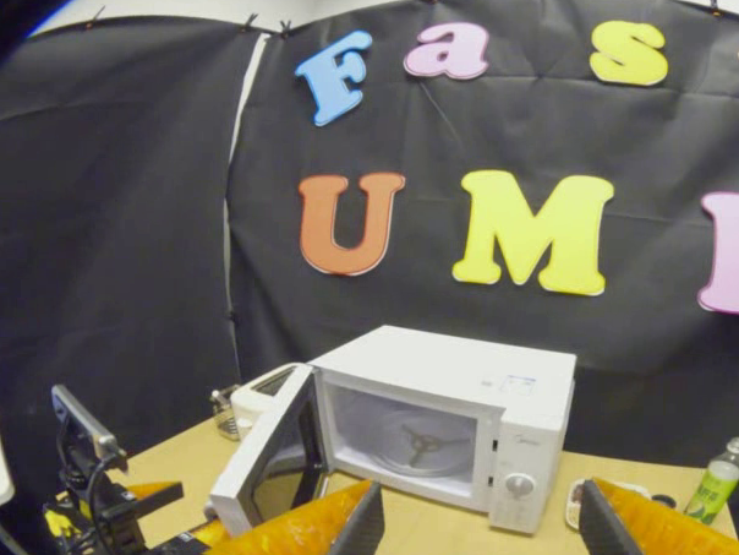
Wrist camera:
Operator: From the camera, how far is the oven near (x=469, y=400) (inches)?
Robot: approx. 20 in
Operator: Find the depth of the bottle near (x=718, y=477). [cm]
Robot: approx. 37 cm
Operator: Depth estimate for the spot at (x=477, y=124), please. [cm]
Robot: approx. 89 cm
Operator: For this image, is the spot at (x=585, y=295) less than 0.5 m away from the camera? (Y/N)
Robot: N
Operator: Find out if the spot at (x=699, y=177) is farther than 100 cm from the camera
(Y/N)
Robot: N
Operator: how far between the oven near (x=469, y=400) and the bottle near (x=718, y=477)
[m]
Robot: approx. 0.45 m
